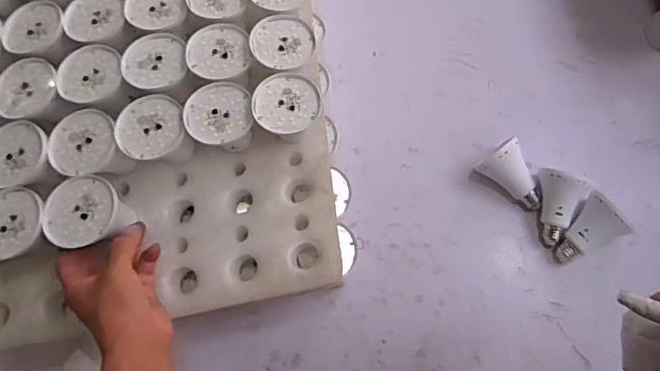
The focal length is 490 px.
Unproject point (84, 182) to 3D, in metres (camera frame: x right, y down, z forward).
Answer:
(-0.221, -0.006, 0.504)

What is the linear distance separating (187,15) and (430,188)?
0.35 metres

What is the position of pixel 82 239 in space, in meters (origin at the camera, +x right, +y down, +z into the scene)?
(-0.214, 0.045, 0.489)

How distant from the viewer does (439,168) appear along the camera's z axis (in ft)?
2.11

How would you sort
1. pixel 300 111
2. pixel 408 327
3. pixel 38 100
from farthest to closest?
pixel 408 327
pixel 38 100
pixel 300 111

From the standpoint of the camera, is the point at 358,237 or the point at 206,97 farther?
the point at 358,237

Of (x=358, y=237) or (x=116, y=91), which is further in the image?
(x=358, y=237)

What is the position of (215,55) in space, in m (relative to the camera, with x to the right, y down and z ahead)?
(-0.113, -0.134, 0.519)

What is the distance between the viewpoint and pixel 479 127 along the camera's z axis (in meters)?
0.65

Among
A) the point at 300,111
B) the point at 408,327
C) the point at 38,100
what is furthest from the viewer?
the point at 408,327

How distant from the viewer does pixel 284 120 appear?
19.11 inches

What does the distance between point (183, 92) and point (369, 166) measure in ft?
0.84

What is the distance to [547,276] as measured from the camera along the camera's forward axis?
577mm

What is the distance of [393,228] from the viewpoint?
636 mm

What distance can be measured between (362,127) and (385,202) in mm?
110

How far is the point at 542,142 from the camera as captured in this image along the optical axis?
2.042 ft

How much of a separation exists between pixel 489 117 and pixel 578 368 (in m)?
0.33

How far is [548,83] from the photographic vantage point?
25.07 inches

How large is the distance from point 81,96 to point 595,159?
59.7 cm

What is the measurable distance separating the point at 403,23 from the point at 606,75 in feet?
0.99

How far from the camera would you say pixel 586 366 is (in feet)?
1.78

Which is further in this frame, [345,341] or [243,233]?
[345,341]

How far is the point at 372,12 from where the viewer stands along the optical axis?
73.0 centimetres
